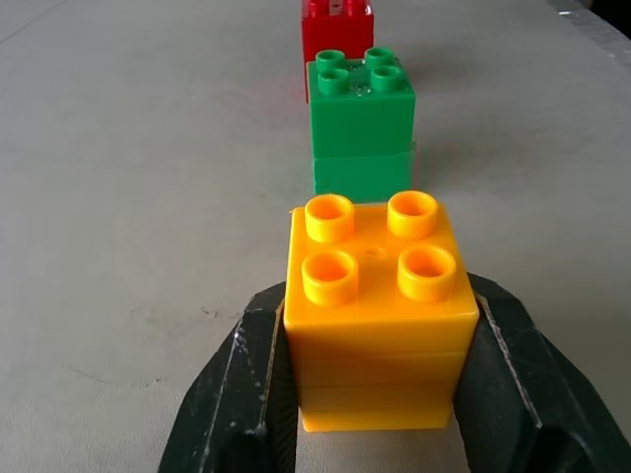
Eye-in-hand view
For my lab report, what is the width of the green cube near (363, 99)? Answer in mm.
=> Roughly 32 mm
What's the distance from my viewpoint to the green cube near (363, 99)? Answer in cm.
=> Roughly 13.2 cm
